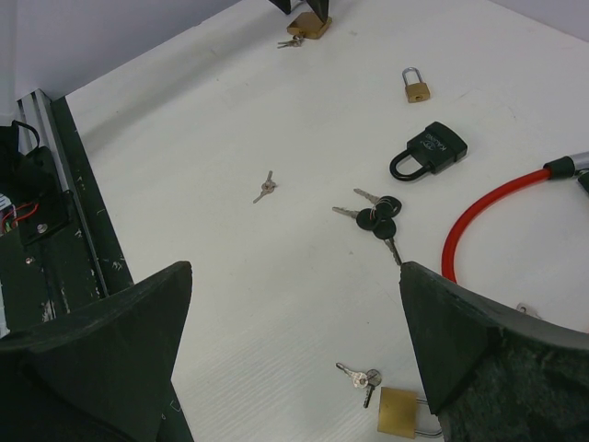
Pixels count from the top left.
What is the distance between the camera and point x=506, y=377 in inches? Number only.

2.9

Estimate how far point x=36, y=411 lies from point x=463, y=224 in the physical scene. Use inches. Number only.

15.7

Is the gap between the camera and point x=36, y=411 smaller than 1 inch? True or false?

false

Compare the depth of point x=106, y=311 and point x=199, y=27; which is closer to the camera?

point x=106, y=311

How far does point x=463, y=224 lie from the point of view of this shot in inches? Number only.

15.4

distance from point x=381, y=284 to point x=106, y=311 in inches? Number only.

12.8

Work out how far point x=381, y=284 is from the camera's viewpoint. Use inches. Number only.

15.1

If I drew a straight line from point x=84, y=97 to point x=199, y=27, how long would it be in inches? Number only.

10.5

